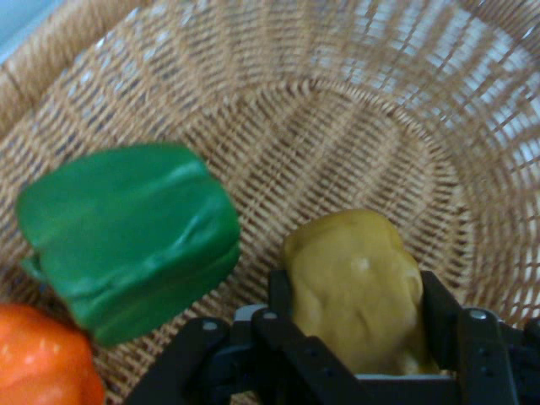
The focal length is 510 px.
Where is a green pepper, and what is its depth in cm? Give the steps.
Pixel: (130, 228)
Edge pixels: (51, 284), (212, 177)
Apparent size = √((212 - 51)² + (284 - 177)²) = 193 px
Actual size ≈ 7.3 cm
Distance from the camera = focal length · actual size / apparent size = 510 · 7.3 / 193 = 19.3 cm
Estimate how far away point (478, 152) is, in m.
0.263
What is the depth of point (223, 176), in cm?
26.9
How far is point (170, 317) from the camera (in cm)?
23.8
